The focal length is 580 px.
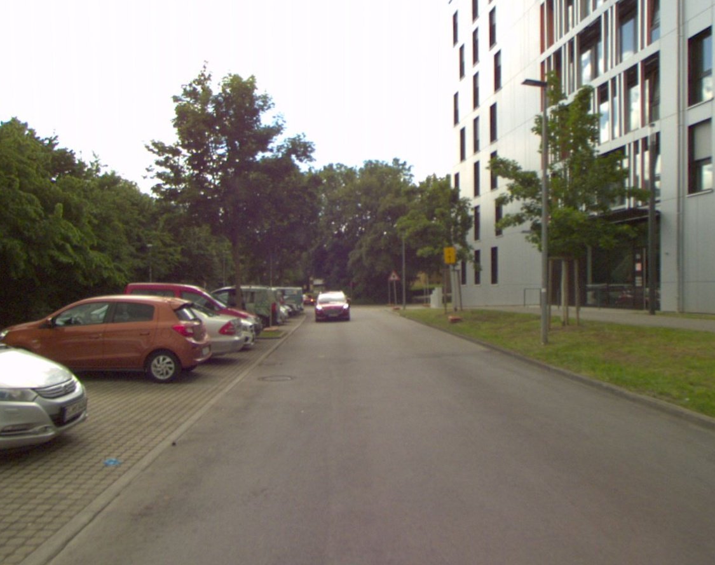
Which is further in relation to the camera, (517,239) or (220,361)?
(517,239)

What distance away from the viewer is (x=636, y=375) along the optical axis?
9.58 metres

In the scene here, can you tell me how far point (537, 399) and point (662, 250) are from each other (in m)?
14.3

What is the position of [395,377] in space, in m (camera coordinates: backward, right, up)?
(-11.08, 0.69, -1.83)

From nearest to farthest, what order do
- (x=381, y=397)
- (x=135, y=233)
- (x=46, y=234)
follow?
(x=381, y=397), (x=46, y=234), (x=135, y=233)

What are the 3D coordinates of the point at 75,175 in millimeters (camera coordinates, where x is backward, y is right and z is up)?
(-25323, -12610, 4718)

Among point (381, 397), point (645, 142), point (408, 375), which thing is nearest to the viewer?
point (381, 397)

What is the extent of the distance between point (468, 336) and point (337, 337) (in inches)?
193

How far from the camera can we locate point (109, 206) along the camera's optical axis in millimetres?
29781

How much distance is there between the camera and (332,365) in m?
13.3

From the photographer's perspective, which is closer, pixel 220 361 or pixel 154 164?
pixel 220 361

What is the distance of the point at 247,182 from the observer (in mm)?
21066

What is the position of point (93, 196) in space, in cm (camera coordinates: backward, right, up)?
(-2648, -1235, 399)

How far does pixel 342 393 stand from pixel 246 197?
420 inches

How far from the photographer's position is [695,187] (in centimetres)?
1929

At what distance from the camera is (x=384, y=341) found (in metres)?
18.6

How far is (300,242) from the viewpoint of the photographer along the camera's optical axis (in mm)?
44376

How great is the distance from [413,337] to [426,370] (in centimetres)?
734

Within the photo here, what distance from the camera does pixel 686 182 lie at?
19404 mm

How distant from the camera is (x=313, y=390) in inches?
389

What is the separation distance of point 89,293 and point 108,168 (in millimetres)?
8307

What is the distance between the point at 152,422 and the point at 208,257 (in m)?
31.0

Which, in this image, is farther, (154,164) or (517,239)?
(517,239)
